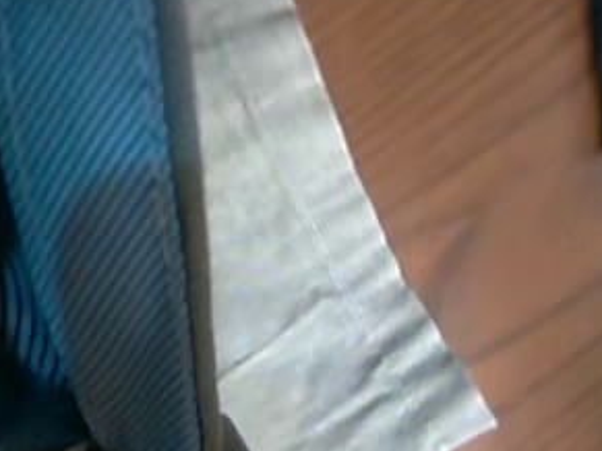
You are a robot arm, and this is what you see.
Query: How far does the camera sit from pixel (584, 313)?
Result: 262 millimeters.
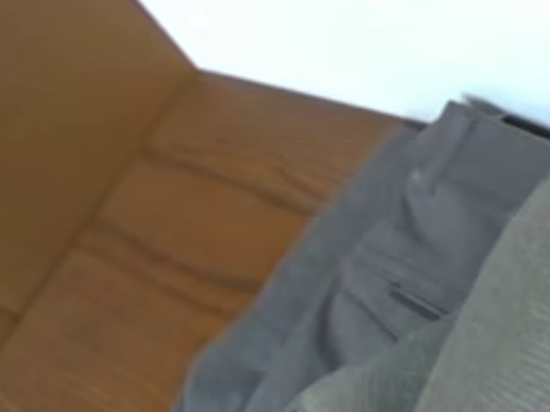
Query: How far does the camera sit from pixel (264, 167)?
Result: 517 millimeters.
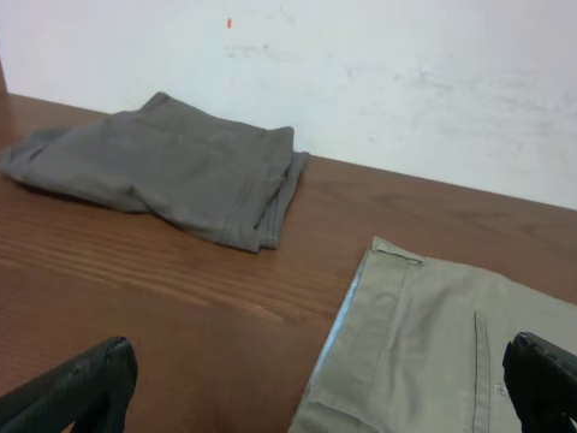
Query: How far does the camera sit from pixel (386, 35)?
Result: 492 millimeters.
